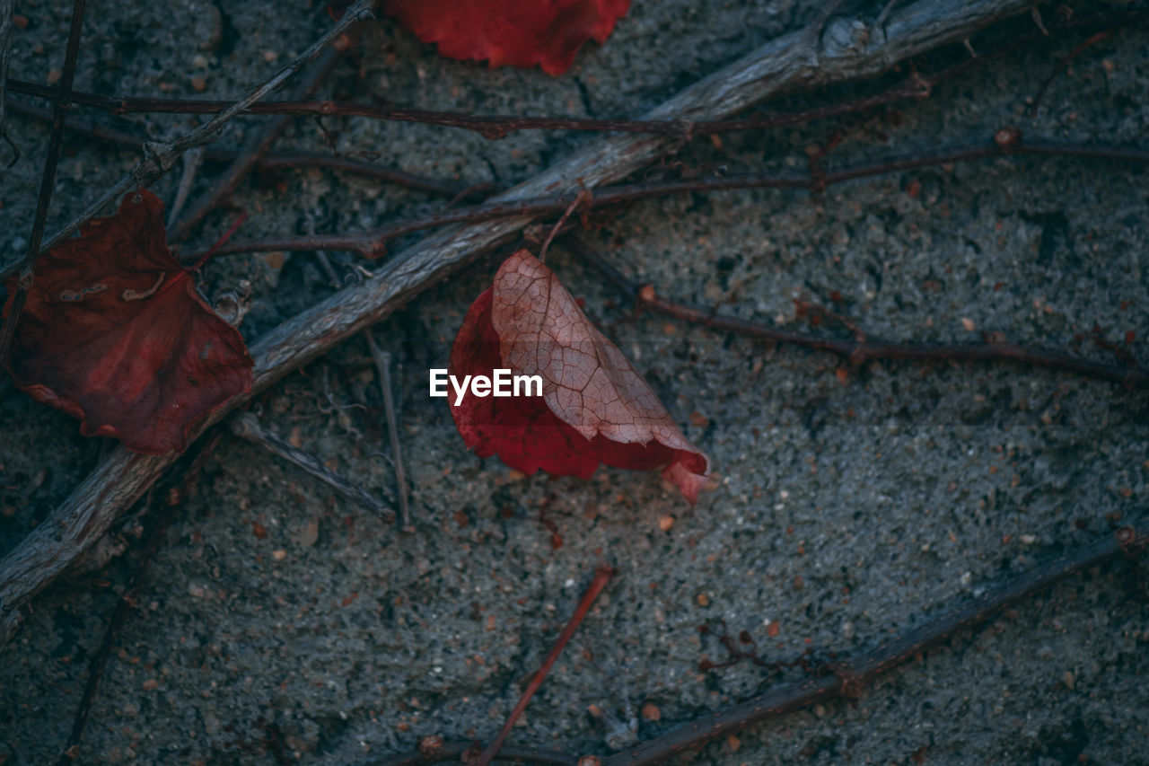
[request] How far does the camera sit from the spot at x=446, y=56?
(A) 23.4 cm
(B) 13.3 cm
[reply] (A)
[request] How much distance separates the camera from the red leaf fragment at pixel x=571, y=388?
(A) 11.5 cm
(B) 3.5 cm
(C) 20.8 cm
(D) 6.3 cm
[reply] (C)
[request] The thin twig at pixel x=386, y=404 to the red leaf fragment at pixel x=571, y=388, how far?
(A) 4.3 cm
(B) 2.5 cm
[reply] (A)
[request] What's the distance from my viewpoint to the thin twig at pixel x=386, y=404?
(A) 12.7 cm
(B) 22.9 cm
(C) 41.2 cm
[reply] (B)
